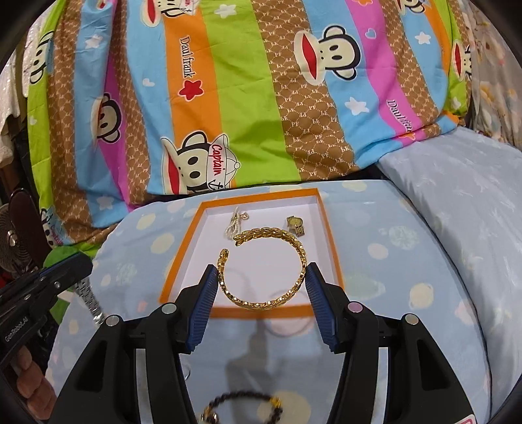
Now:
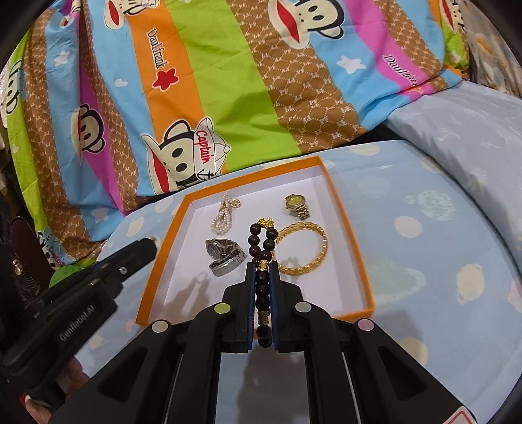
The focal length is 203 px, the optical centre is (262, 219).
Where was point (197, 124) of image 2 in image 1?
[214, 138]
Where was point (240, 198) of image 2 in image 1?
[248, 212]
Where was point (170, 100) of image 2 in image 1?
[192, 111]
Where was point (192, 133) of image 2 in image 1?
[209, 145]
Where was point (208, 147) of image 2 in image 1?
[220, 161]
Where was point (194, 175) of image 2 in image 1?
[205, 184]
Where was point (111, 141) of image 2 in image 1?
[127, 135]
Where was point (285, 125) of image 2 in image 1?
[291, 154]
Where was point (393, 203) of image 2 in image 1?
[369, 232]
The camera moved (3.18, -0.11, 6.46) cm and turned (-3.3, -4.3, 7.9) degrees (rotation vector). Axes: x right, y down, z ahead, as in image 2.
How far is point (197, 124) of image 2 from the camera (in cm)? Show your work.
Same point in image 1: (214, 138)
Lens distortion: too large to triangulate
Estimated depth: about 40.1 cm
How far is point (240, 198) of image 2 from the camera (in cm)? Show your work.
Same point in image 1: (248, 212)
Lens distortion: small
Without the rotation = (248, 212) rotated by (3.3, 4.3, -7.9) degrees = (262, 201)
Disparity in x = 262 - 240 = 22 px
Pixels from centre = 262 - 262 = 0 px
Depth = (focal length * move right - pixels from centre * move ahead) / disparity = (203 * 3.18 - 0 * 6.46) / 22 = (645.54 - 0) / 22 = 645.54 / 22 = 29.3 cm
